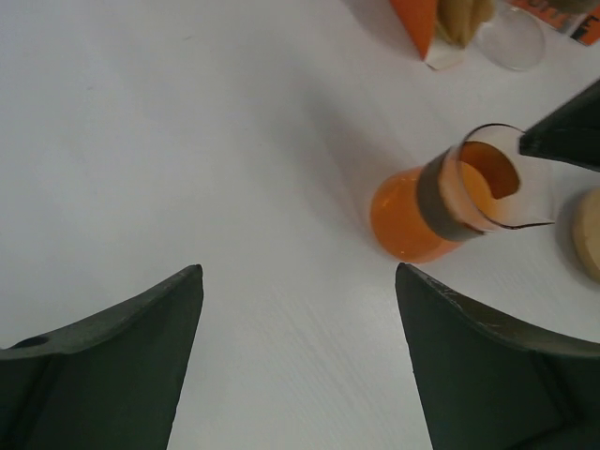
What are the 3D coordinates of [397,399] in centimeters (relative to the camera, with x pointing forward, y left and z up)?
(31.8, -8.2, -15.8)

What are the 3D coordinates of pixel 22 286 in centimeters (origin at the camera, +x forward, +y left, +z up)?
(29.5, 23.3, -5.4)

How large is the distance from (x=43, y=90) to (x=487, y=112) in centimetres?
44.9

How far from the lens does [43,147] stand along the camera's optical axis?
0.323m

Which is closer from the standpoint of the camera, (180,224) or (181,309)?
(181,309)

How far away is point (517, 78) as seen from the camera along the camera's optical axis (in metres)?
0.416

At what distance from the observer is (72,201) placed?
31.6 cm

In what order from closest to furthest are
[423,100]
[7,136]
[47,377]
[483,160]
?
[47,377] → [483,160] → [7,136] → [423,100]

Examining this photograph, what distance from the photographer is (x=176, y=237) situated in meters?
0.322

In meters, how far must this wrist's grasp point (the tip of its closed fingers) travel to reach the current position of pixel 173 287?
0.053

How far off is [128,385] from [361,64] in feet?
1.256

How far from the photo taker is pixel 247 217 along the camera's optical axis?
13.18 inches

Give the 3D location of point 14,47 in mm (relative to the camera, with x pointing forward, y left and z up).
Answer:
(340, 273, 162)

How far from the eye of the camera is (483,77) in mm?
410

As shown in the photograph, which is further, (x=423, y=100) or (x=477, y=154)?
(x=423, y=100)

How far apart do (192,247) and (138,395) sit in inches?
9.47

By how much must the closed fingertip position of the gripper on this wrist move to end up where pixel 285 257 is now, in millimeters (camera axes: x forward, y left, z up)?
(182, 16, -15)

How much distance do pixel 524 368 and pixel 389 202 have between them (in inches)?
10.18

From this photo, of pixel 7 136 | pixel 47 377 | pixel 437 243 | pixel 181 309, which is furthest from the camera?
pixel 7 136

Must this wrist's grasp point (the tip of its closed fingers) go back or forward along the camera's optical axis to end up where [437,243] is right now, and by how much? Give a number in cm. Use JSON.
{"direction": "forward", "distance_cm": 12.8}

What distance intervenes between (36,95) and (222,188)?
0.192 metres

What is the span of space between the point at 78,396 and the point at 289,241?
0.271 meters

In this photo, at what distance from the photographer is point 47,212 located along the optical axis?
1.019 ft

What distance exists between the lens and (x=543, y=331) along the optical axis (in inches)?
3.07

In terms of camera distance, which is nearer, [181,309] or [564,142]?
[181,309]

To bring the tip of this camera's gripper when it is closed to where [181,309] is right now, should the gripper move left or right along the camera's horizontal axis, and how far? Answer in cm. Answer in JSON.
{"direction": "left", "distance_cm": 3.9}

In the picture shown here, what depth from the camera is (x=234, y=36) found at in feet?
1.234
